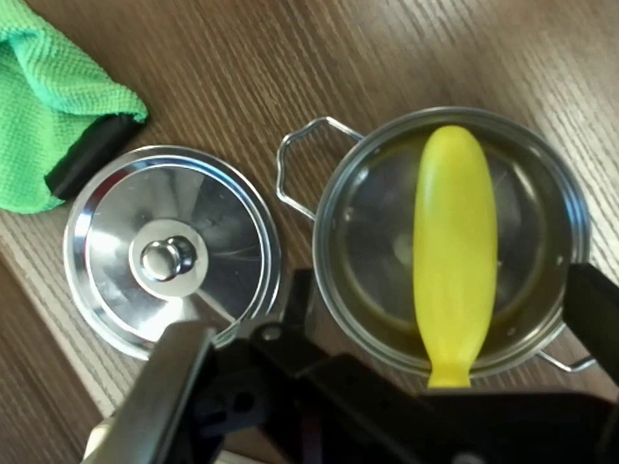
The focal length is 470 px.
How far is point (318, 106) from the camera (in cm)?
20.9
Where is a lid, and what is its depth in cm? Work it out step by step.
Location: (172, 243)
Endpoints: (65, 268), (274, 226)
Size in the image = √((274 - 65)² + (268 - 226)²) = 213 px
True size ≈ 10.1 cm
Depth = focal length × true size / size in the image = 470 × 10.1 / 213 = 22.3 cm
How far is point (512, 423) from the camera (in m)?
0.088
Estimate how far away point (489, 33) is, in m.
0.200
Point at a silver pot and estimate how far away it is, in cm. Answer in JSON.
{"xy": [361, 245], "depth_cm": 20.4}
